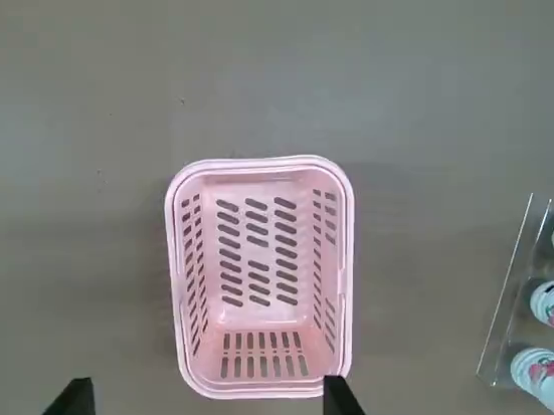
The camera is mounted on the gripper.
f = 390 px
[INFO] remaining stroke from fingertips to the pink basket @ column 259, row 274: 42 cm
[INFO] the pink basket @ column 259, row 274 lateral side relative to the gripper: right
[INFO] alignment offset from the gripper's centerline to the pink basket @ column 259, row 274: 5 cm to the right, 4 cm down
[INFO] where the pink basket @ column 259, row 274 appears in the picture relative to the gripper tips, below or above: above
